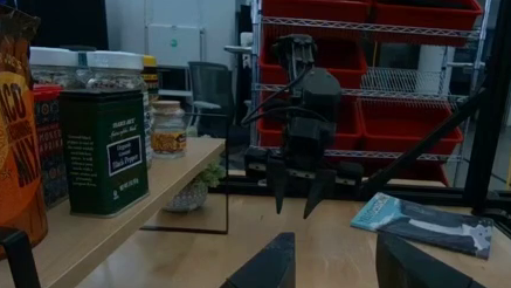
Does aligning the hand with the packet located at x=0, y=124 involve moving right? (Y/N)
N.
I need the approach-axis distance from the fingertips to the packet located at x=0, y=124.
0.084 m.
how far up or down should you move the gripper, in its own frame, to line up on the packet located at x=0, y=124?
Up by 0.022 m.
